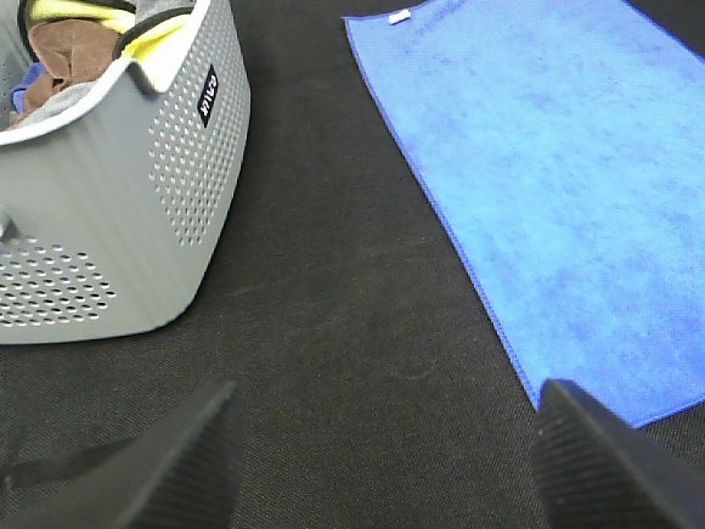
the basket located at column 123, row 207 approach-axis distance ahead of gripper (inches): 10
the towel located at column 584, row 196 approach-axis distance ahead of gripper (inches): 15
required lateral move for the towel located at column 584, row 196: right
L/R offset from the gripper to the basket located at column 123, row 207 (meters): left by 0.15
